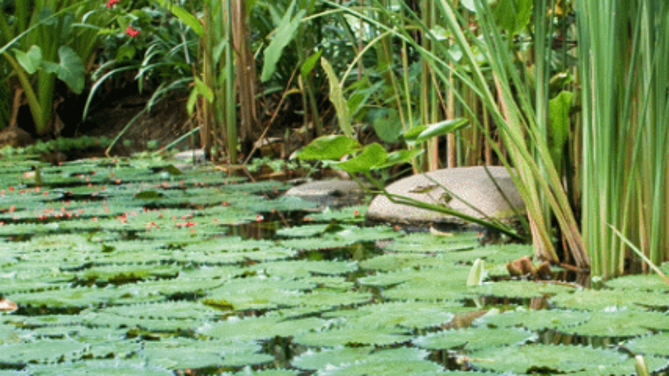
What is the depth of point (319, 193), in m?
4.328
